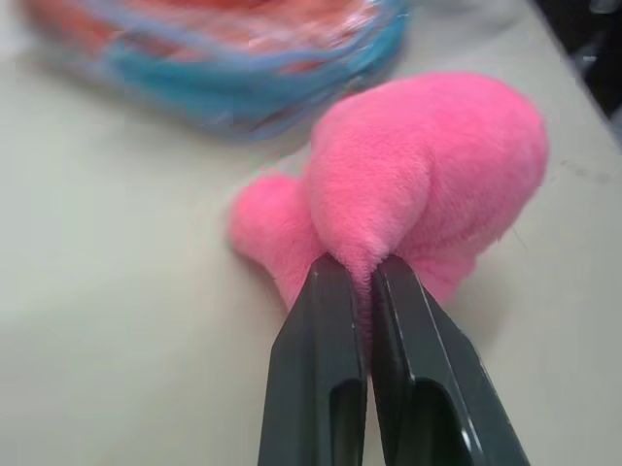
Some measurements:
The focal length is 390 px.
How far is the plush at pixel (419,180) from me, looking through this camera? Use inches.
3.3
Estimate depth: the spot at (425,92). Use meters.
0.099
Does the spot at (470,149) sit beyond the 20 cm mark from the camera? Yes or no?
no
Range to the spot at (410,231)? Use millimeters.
92
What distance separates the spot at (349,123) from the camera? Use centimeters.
9.5
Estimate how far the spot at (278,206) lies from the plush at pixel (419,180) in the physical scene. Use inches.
1.9
